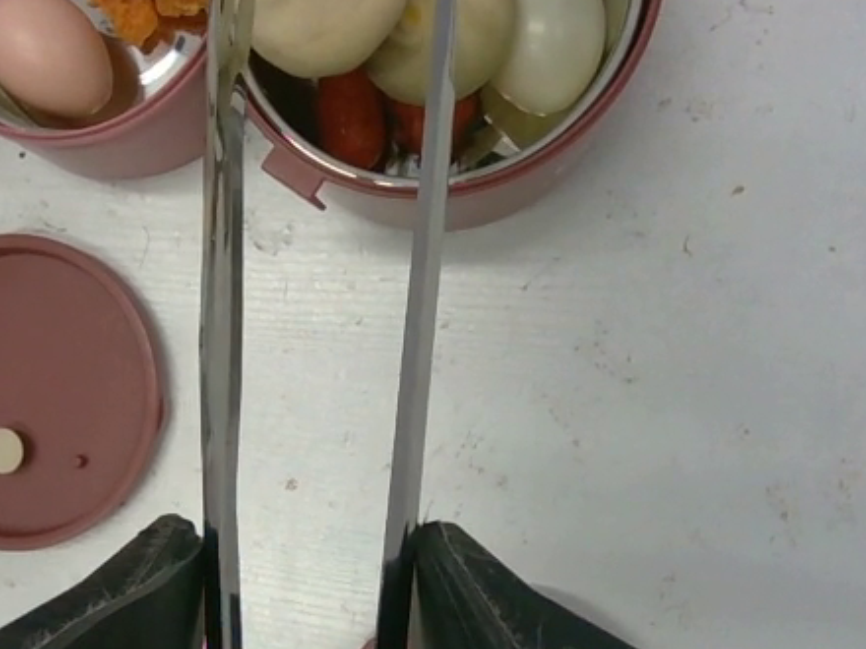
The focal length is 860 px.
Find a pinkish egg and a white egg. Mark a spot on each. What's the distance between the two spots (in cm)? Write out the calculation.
Pinkish egg: at (42, 50), depth ≈ 34.8 cm
White egg: at (552, 30), depth ≈ 30.3 cm
Difference across the image ≈ 19.7 cm
Depth difference = 34.8 - 30.3 = 4.5 cm
Straight-line distance = √(difference across the image² + depth difference²) = √(19.7² + 4.5²) = 20.2 cm
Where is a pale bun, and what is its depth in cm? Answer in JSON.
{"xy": [329, 0], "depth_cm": 26.6}
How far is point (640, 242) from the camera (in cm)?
34.9
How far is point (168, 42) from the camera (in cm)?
37.7
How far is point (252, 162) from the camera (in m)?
0.379
